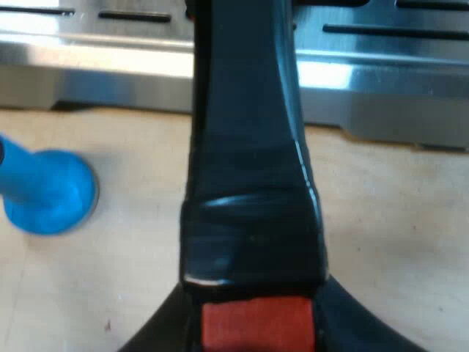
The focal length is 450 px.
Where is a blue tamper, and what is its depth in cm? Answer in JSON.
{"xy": [47, 192], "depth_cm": 22.2}
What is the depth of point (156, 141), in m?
0.267
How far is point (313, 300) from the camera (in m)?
0.079
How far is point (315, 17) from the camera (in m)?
0.217
